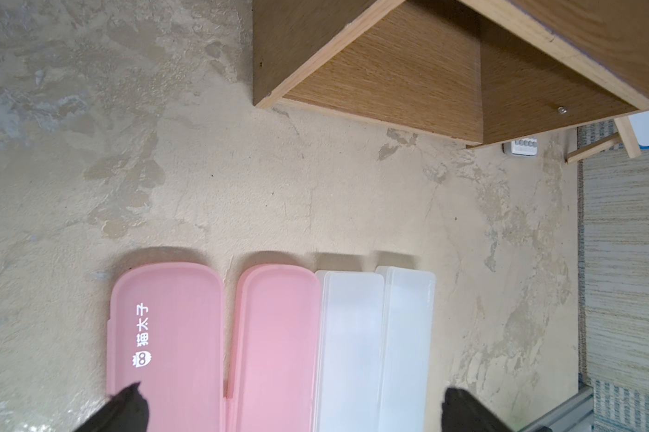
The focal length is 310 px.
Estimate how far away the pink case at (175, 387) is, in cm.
19.9
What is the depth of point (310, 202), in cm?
29.2
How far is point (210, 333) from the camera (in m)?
0.225
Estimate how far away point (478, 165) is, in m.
0.434
